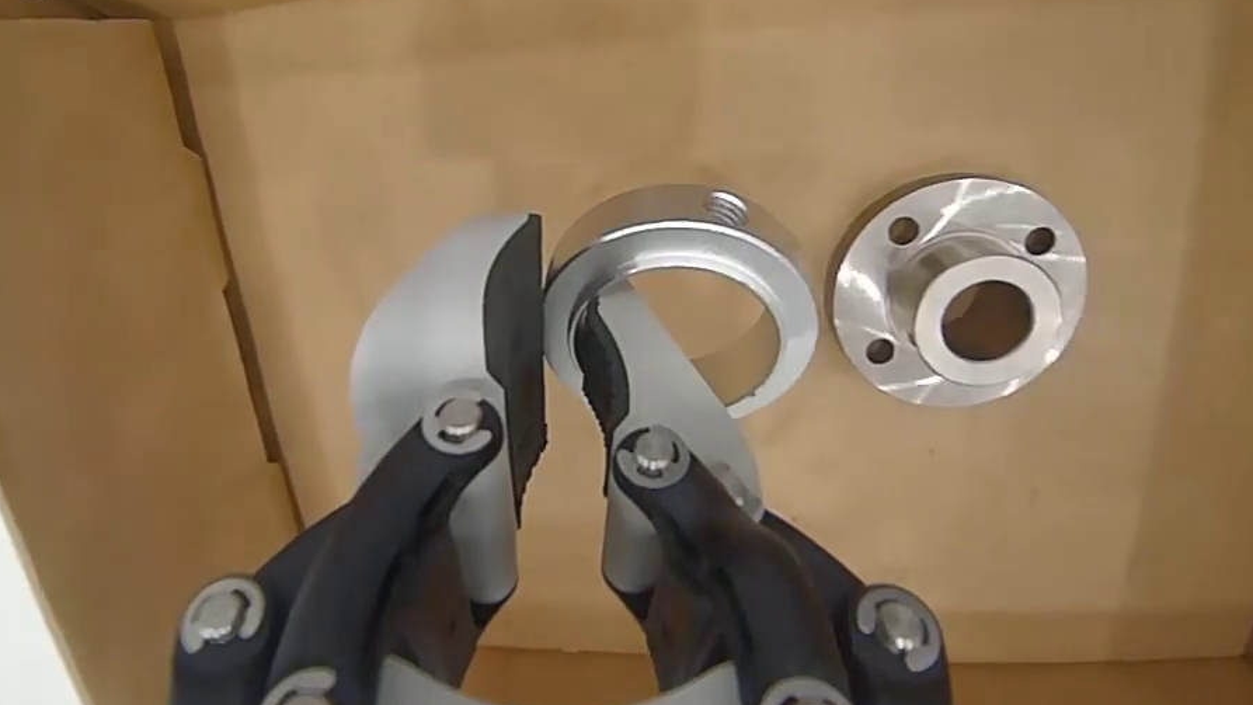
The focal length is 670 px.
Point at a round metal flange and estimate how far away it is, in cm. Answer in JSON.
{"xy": [702, 228], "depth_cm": 12.4}
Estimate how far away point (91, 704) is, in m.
0.158
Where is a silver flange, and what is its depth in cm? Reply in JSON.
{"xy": [957, 295], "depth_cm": 14.7}
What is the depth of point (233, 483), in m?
0.191
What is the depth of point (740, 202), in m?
0.130
